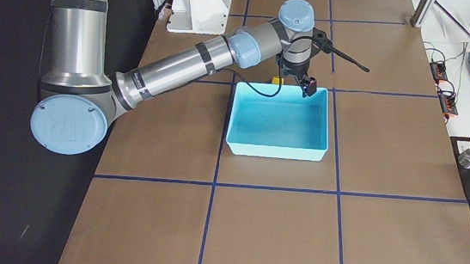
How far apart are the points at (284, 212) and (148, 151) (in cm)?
50.7
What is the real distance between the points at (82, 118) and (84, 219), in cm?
57.0
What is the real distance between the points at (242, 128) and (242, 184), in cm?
20.3
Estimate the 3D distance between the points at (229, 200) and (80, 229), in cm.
44.8
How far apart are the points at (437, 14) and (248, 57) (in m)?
1.370
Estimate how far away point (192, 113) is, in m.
1.177
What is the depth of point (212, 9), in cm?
143.9
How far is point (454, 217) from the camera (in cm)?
96.4
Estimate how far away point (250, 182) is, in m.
1.027
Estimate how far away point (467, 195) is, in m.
1.018
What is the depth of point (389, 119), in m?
1.164
